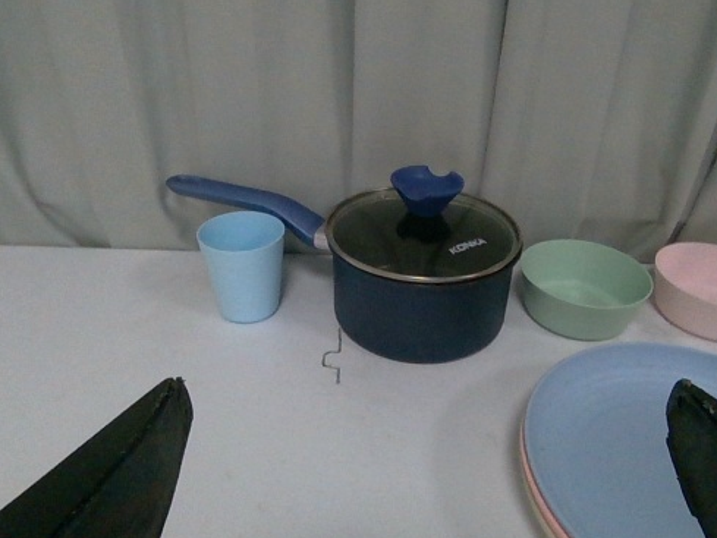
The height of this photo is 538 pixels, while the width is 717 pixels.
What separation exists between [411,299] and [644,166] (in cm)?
30.0

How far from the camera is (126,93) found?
527 mm

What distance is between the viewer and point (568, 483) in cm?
38.4

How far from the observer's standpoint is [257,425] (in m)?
0.44

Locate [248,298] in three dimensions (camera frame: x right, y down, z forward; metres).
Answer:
(-0.099, 0.026, 0.528)

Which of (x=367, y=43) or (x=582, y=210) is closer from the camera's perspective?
(x=367, y=43)

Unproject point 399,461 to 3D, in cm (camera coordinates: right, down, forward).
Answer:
(2.9, 13.4, 40.9)

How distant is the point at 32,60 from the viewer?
524mm

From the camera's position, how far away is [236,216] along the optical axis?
55.3 cm

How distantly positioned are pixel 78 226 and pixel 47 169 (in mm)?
75

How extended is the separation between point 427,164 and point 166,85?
25.7 cm

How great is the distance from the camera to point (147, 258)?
64.8 centimetres

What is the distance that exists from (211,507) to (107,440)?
32.7 centimetres

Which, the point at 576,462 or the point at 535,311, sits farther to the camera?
the point at 535,311

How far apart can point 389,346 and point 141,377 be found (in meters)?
0.21

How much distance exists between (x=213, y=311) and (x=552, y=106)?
369mm

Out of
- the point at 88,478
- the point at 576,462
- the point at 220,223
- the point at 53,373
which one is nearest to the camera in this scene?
the point at 88,478

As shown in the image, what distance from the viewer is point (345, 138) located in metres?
0.56

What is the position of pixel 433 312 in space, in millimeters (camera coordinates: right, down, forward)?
(59, 35, 466)

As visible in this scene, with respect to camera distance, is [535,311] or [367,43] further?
[535,311]

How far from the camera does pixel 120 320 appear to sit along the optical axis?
55.0 cm

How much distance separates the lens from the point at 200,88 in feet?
1.73

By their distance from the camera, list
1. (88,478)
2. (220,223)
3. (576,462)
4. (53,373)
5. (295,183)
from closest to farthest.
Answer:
(88,478)
(576,462)
(53,373)
(220,223)
(295,183)
